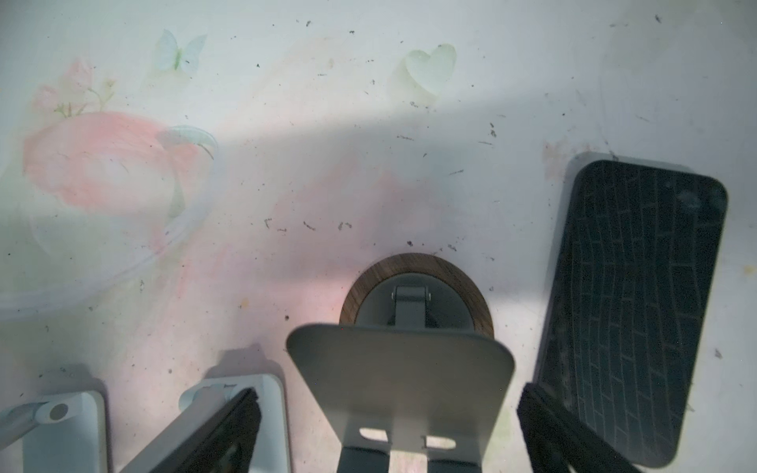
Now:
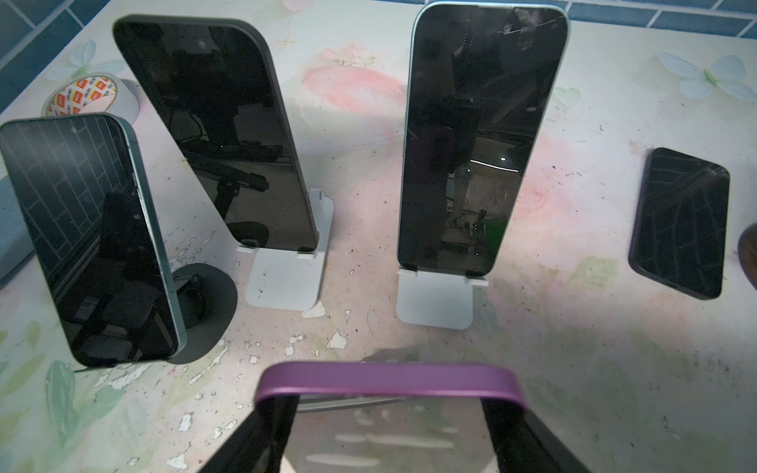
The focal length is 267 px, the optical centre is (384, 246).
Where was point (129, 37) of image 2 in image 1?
out of view
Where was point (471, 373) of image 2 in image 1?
moved
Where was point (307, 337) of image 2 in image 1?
out of view
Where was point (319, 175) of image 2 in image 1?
[80, 345]
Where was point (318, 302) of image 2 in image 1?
out of view
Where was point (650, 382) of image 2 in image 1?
out of view
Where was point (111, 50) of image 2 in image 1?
out of view
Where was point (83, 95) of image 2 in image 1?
out of view
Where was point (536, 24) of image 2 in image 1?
out of view
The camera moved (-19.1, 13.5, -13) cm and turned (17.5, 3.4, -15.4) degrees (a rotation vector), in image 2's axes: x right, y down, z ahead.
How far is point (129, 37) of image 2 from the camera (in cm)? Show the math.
Same point in image 1: out of view, so can't triangulate
Estimated depth ≈ 12.1 cm
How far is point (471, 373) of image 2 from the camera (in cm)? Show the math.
Same point in image 1: it moved, so can't triangulate
Estimated depth ≈ 6.6 cm
